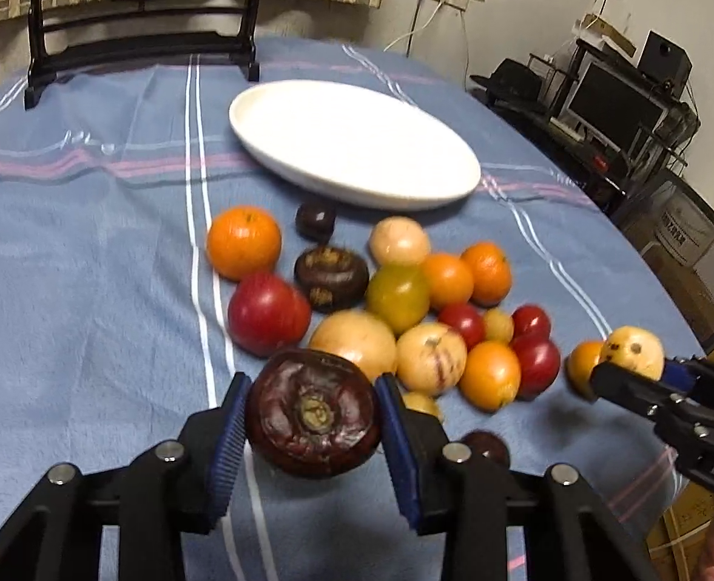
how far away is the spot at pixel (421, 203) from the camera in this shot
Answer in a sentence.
The camera is separated from the spot at pixel (421, 203) by 287 millimetres.
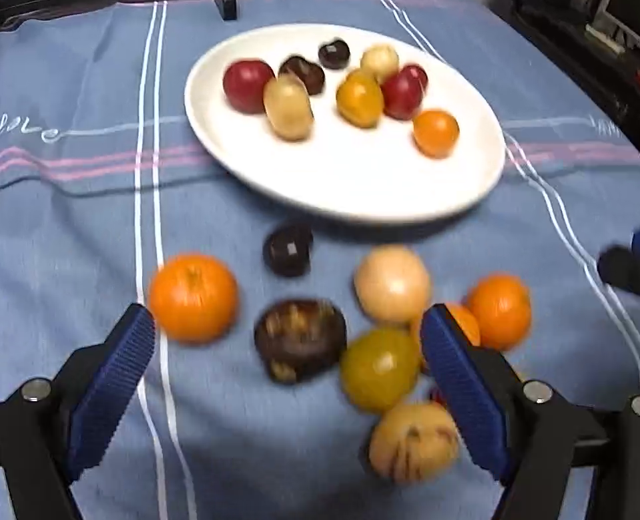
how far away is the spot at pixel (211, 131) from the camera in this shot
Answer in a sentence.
The camera is separated from the spot at pixel (211, 131) by 274 millimetres.
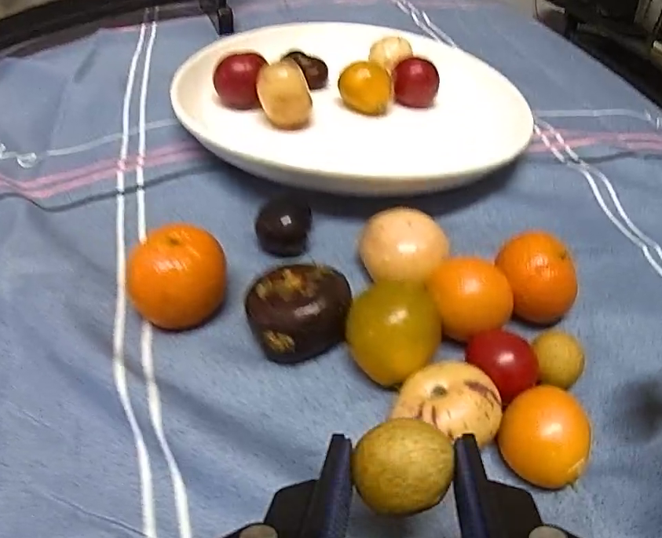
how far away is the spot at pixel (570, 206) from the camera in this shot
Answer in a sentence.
The camera is separated from the spot at pixel (570, 206) by 292 millimetres.
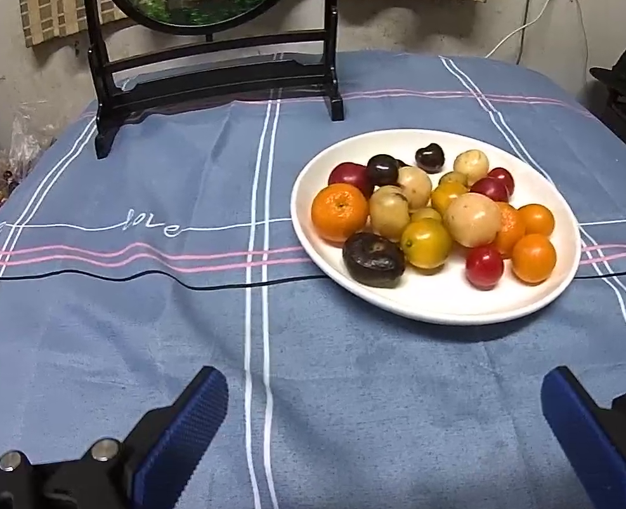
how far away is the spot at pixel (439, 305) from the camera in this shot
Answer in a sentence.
The camera is separated from the spot at pixel (439, 305) by 277 millimetres.
